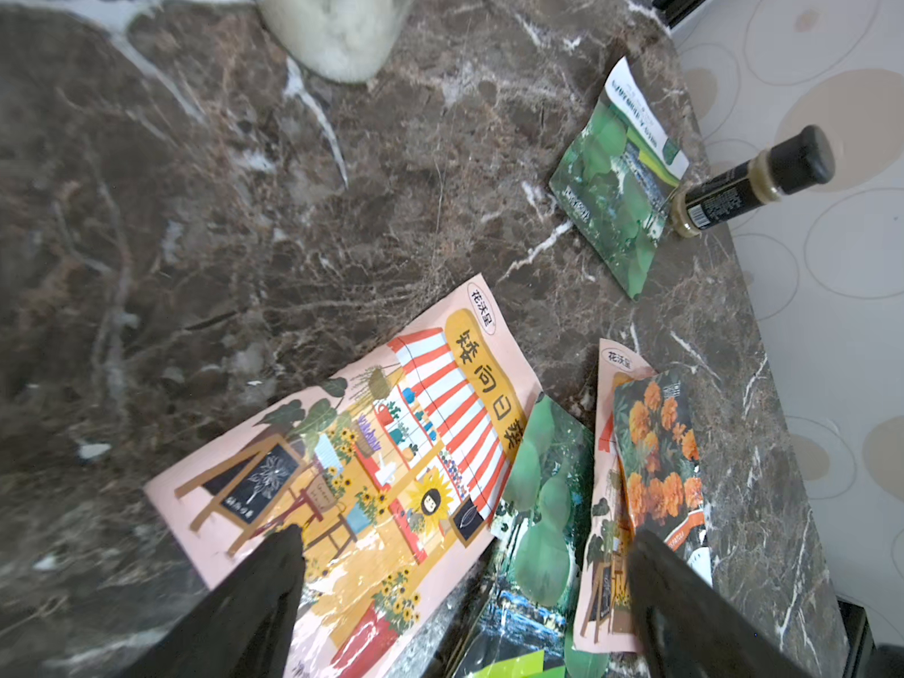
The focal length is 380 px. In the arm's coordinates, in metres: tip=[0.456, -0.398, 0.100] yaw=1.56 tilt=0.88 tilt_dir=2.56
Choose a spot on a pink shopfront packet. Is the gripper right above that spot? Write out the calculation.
Pink shopfront packet: pixel (369, 469)
Where the gripper would land: (355, 505)
Offset right in the picture: about 0.006 m
Offset up in the picture: about 0.013 m
Picture right, in the arm's axes = (cos(yaw), sin(yaw)) = (cos(1.56), sin(1.56)) = (0.011, 1.000)
Picture up, in the arm's axes = (-sin(yaw), cos(yaw)) = (-1.000, 0.011)
Move = offset right * picture right + offset up * picture up = 0.006 * (0.011, 1.000) + 0.013 * (-1.000, 0.011) = (-0.013, 0.006) m
New position = tip + move = (0.456, -0.398) + (-0.013, 0.006) = (0.443, -0.392) m
Distance to move = sqrt((-0.013)^2 + 0.006^2) = 0.014 m
Lined up (within 0.02 m)? 0.014 < 0.02, so yes
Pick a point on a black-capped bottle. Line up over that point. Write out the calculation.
Black-capped bottle: pixel (747, 184)
Where the gripper would land: (355, 505)
Offset right in the picture: about 0.279 m
Offset up in the picture: about 0.206 m
Picture right, in the arm's axes = (cos(yaw), sin(yaw)) = (cos(1.56), sin(1.56)) = (0.011, 1.000)
Picture up, in the arm's axes = (-sin(yaw), cos(yaw)) = (-1.000, 0.011)
Move = offset right * picture right + offset up * picture up = 0.279 * (0.011, 1.000) + 0.206 * (-1.000, 0.011) = (-0.203, 0.281) m
New position = tip + move = (0.456, -0.398) + (-0.203, 0.281) = (0.253, -0.117) m
Distance to move = sqrt((-0.203)^2 + 0.281^2) = 0.347 m
Already lined up (within 0.02 m)? 0.347 >= 0.02, so no
